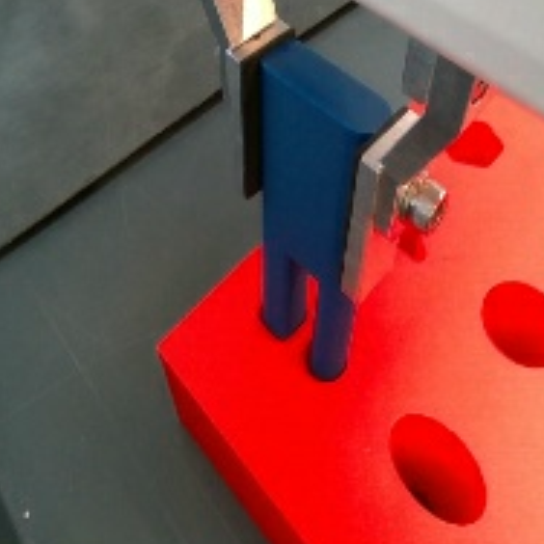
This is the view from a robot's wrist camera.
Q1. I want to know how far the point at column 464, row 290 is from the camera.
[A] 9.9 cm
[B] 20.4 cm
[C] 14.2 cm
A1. B

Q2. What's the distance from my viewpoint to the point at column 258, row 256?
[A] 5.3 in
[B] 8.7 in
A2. B

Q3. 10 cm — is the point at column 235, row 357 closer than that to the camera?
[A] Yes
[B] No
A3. B

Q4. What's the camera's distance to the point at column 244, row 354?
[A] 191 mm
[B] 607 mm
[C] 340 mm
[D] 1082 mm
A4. A

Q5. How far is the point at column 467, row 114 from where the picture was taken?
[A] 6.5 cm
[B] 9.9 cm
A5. B

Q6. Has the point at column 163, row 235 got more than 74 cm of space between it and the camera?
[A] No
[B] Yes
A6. A

